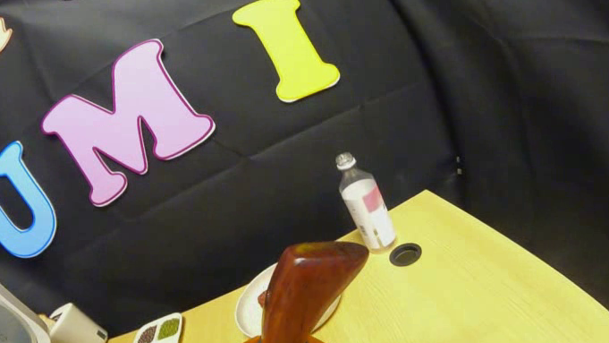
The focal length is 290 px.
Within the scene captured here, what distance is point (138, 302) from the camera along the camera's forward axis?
2.024 ft

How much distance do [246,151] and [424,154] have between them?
45.8 cm

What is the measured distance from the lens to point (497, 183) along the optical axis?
2.121 ft

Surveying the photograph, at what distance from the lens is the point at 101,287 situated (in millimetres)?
581

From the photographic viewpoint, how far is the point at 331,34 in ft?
2.036

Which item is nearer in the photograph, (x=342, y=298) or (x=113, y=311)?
(x=342, y=298)

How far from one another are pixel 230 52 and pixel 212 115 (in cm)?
16.9

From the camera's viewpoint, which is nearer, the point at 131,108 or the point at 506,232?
the point at 131,108

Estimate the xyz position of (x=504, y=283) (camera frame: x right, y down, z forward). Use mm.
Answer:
(265, 149, 277)

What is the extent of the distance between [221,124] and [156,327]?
0.544 meters

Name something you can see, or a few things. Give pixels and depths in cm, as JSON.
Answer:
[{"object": "wooden spoon", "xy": [301, 298], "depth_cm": 9.1}]

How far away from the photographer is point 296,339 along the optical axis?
95 millimetres

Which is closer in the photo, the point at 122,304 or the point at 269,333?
the point at 269,333

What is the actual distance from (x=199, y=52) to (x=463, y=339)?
0.737m

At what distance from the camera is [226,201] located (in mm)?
634

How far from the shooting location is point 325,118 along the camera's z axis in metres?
0.651

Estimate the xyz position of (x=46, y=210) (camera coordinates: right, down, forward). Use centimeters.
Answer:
(-66.7, 8.5, 51.6)

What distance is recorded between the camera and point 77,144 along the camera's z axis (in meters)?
0.523
